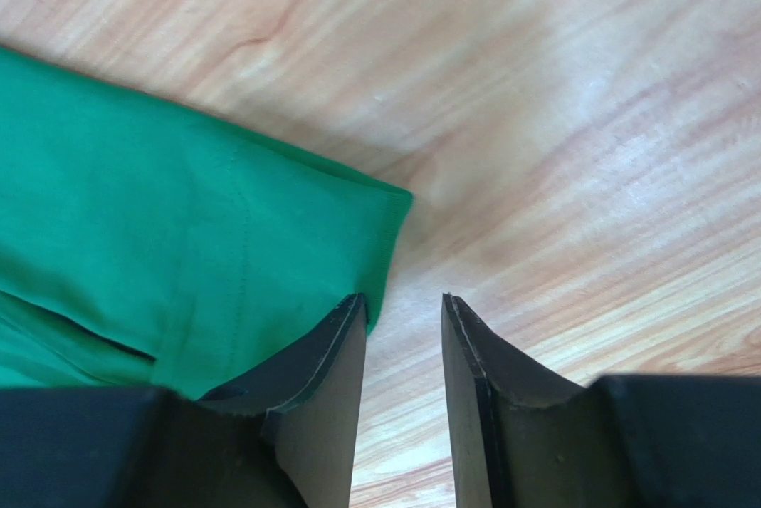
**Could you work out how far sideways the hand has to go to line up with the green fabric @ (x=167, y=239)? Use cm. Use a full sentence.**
Centering the tool tip on the green fabric @ (x=167, y=239) calls for a sideways translation of 9.7 centimetres to the left.

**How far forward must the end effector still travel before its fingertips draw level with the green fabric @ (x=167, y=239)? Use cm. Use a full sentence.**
The forward distance from the fingertips along the tool axis to the green fabric @ (x=167, y=239) is 4.3 centimetres.

